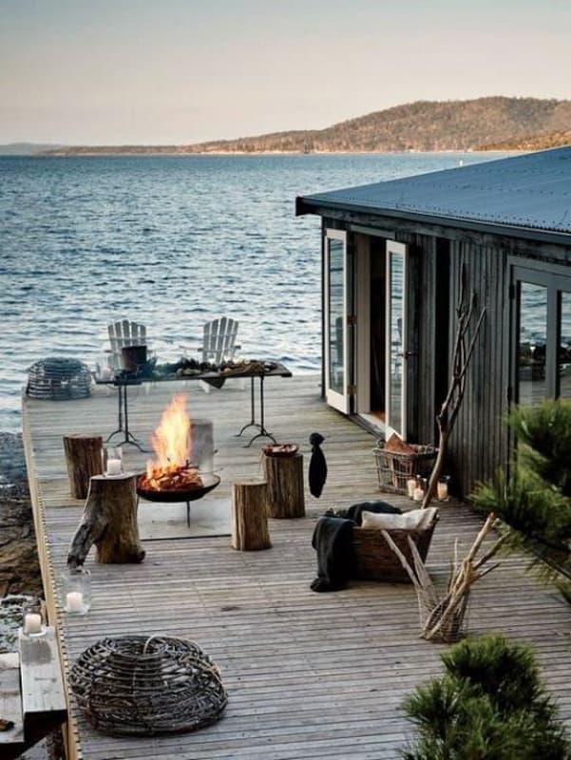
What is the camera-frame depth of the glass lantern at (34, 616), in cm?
782.8
